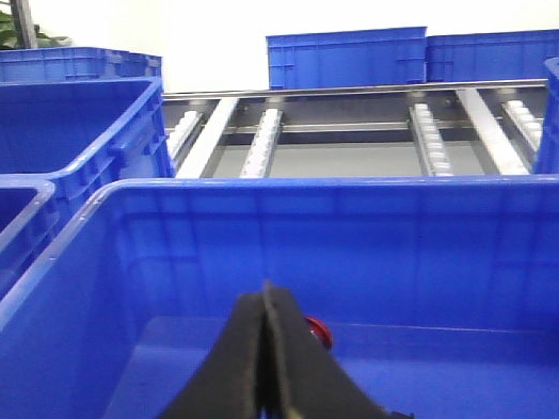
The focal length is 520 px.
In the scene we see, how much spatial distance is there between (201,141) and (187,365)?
51.9 cm

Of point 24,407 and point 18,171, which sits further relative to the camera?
point 18,171

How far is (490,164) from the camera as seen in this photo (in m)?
0.841

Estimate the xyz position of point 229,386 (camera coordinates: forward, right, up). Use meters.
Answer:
(0.078, -0.007, -0.026)

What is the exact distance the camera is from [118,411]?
18.04 inches

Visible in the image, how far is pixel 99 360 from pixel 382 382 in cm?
24.4

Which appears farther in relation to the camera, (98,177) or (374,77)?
(374,77)

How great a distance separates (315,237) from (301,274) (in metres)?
0.045

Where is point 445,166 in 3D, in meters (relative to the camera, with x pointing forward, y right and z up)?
(0.851, 0.263, 0.068)

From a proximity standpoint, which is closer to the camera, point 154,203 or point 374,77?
point 154,203

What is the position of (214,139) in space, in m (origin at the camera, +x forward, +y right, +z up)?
(0.947, -0.118, 0.128)

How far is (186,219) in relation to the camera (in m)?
0.485

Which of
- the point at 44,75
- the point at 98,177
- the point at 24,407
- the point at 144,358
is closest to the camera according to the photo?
the point at 24,407

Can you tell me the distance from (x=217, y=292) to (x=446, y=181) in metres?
0.242

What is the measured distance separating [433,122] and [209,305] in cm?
66.4

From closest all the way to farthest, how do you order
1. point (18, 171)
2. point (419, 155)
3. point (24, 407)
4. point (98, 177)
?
point (24, 407) → point (98, 177) → point (18, 171) → point (419, 155)

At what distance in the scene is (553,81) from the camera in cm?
66.5

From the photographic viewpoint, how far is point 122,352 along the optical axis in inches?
19.40

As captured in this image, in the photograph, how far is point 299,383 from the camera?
79 mm

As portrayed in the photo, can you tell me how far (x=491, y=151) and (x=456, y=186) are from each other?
1.391ft

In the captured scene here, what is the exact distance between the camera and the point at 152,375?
0.489m

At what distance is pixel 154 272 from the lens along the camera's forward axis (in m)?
0.522

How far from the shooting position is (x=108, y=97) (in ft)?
2.571
